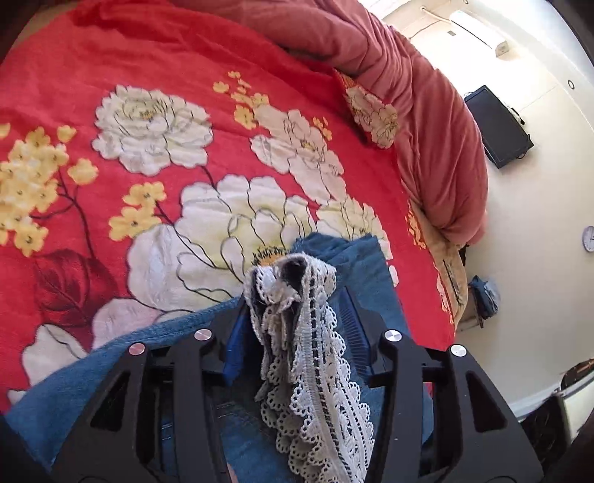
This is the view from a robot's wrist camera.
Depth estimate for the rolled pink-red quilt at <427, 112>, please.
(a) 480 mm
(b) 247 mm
(a) 480 mm
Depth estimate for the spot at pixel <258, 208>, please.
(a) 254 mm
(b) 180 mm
(b) 180 mm
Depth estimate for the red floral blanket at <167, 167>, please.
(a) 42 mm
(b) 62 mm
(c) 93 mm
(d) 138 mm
(d) 138 mm
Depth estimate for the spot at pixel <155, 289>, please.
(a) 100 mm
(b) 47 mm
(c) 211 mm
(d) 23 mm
(a) 100 mm
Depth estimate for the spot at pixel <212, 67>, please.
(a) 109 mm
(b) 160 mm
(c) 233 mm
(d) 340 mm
(c) 233 mm
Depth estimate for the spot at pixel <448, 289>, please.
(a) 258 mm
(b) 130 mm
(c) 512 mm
(c) 512 mm
